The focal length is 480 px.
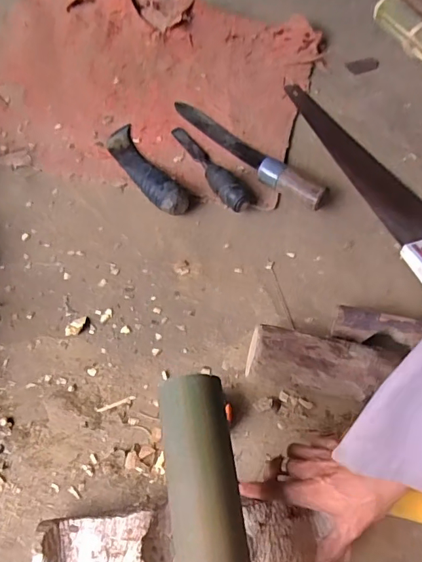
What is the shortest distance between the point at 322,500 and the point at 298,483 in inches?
1.16

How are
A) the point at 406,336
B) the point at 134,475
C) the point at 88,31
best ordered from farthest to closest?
1. the point at 88,31
2. the point at 406,336
3. the point at 134,475

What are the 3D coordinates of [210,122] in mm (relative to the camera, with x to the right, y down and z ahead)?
(-3, -250, 807)

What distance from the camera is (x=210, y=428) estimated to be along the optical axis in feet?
1.32

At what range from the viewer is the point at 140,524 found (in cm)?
44.6

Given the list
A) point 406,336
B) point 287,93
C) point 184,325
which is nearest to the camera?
point 406,336

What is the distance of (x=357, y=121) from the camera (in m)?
0.83

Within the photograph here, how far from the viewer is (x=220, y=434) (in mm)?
406

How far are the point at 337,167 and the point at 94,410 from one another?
50.7 centimetres

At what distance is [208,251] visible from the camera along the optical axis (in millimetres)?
695

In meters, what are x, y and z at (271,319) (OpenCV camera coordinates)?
(0.080, 0.055, 0.637)

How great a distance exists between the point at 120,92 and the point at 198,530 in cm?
71.9

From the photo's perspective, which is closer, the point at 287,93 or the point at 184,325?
the point at 184,325

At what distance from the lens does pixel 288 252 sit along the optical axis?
0.69m

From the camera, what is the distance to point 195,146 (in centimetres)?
76.8

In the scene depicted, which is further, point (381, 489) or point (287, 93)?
point (287, 93)

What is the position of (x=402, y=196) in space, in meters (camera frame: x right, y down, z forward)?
(0.283, -0.120, 0.741)

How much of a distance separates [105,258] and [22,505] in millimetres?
339

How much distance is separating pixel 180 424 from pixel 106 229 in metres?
0.39

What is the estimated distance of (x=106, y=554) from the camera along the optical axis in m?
0.43

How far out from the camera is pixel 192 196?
0.74m

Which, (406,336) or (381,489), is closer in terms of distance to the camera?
(381,489)

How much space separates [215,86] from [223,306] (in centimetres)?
41.1
